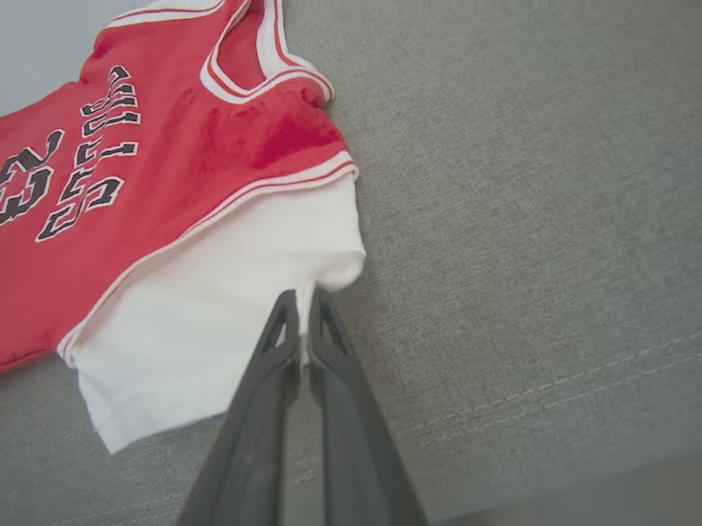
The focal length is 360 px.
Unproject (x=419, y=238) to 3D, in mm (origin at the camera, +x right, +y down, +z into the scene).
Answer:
(31, -11, 167)

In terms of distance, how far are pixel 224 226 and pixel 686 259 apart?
0.199 m

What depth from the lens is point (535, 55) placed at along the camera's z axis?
199mm

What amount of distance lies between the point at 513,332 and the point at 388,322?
50 millimetres

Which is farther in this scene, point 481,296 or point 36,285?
point 36,285

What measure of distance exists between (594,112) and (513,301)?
9.8cm

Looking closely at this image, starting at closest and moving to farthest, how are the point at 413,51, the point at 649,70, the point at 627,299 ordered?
the point at 627,299 < the point at 649,70 < the point at 413,51

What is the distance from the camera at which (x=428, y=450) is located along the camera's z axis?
140 mm

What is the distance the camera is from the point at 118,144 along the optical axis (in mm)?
246

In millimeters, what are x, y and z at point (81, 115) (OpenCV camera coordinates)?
(-226, -126, 285)

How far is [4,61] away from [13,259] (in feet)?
1.722

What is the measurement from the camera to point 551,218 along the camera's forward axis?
16.0 cm

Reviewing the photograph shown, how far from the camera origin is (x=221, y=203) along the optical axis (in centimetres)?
18.6

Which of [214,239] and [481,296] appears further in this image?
[214,239]

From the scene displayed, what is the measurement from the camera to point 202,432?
155mm

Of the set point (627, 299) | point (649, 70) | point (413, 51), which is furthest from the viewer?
point (413, 51)

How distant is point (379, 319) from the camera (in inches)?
6.21

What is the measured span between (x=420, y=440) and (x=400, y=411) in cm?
1.4

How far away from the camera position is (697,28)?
0.187 metres

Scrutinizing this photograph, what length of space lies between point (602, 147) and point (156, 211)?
228mm

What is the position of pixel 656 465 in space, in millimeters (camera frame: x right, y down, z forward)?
(110, 73, 127)

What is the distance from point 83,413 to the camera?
0.165 metres

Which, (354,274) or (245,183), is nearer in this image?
(354,274)
